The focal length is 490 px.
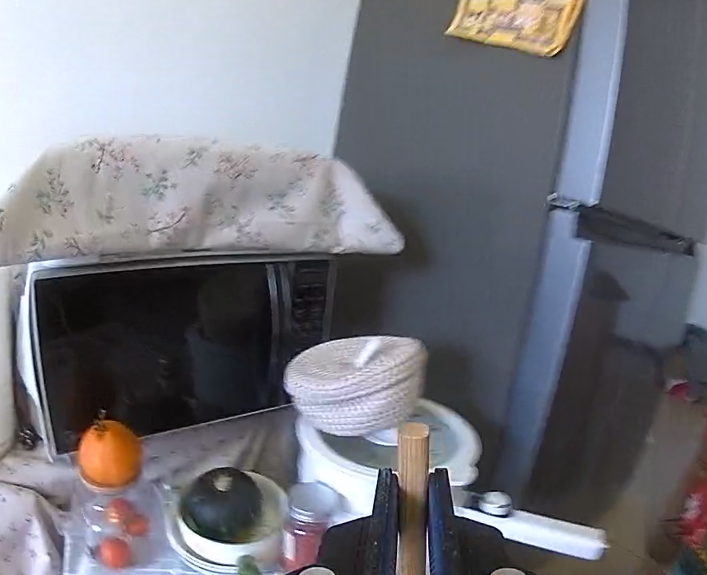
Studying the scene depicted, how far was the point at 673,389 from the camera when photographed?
217.8 cm

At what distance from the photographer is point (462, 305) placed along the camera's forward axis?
0.807 m

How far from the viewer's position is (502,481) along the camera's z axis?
2.438ft

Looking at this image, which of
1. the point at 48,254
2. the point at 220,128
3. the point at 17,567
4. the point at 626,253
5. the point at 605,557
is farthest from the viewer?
the point at 605,557

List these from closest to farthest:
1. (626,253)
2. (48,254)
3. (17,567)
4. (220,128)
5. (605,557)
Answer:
1. (48,254)
2. (17,567)
3. (626,253)
4. (220,128)
5. (605,557)

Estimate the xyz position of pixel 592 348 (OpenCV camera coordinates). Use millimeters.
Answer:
(390, 92, 735)

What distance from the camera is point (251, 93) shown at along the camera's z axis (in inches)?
37.20

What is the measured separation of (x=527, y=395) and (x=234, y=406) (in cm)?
45.4

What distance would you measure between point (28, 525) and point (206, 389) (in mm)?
344

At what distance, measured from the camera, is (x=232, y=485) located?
58.2 centimetres

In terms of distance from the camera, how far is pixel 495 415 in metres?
0.757

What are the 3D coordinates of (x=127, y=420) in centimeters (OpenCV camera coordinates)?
(-31.9, 17.1, 61.6)

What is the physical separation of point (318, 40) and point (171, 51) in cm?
32.5

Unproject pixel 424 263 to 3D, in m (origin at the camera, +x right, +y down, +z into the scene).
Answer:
(0.126, -0.044, 0.872)

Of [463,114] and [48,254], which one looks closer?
[48,254]

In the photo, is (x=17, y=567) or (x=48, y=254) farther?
(x=17, y=567)

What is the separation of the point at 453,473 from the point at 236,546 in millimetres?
278

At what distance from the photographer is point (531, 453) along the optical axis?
701mm

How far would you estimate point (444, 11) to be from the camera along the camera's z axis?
2.631 ft

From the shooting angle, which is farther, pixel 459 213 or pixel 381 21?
pixel 381 21

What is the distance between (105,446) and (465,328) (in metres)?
0.579

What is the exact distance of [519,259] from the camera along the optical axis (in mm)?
715

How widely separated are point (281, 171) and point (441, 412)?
1.345 feet
